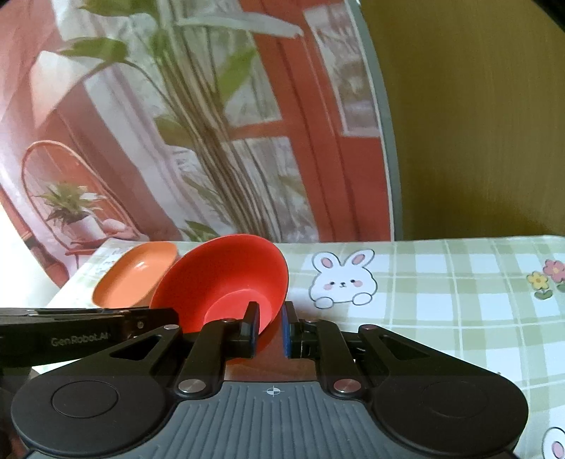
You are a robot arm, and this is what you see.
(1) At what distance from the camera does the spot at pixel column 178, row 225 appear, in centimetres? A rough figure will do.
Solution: 50
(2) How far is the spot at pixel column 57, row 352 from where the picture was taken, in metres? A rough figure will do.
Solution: 0.08
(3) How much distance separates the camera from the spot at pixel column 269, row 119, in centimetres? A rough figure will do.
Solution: 29
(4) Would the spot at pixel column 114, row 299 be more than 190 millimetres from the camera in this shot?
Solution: Yes
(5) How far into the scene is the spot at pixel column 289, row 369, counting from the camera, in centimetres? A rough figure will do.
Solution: 21
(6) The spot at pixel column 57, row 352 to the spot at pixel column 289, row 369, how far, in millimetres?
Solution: 180
